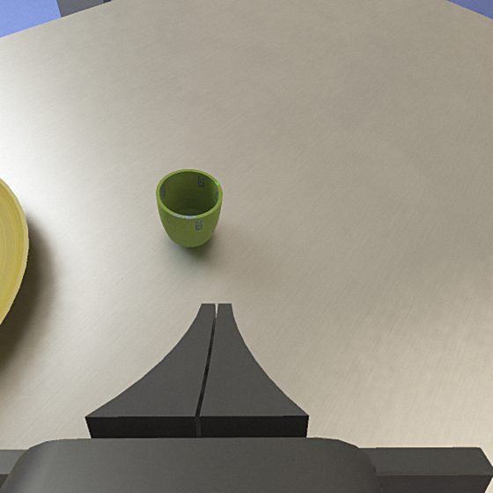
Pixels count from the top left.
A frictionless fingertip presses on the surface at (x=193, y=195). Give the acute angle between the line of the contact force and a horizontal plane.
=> 7 deg
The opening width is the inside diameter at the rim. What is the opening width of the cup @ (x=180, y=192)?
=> 46mm
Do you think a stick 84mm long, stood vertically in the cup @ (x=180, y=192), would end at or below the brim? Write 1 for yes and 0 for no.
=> 0
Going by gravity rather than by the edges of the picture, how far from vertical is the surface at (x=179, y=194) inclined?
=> 6 deg
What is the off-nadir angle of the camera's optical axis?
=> 34 deg
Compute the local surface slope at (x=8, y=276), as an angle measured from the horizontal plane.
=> 24 deg
